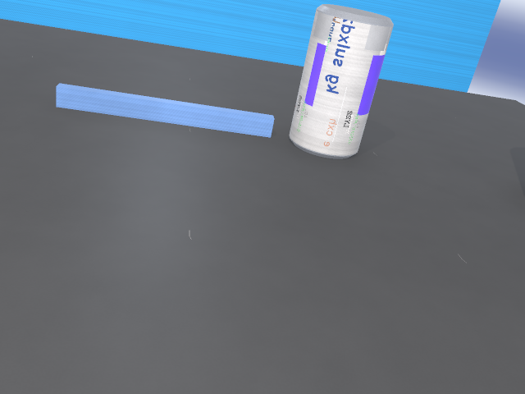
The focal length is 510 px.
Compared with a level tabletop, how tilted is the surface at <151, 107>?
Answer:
About 90°.
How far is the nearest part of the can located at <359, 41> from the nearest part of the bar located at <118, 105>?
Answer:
About 0.7 inches.
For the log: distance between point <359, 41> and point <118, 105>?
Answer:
About 8.4 inches.
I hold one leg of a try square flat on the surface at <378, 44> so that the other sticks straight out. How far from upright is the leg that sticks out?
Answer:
About 90°.
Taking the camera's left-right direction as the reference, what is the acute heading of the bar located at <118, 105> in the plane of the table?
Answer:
About 5°.
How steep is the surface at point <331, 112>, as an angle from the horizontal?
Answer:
About 90°.
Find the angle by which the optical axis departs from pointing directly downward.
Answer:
About 64°.
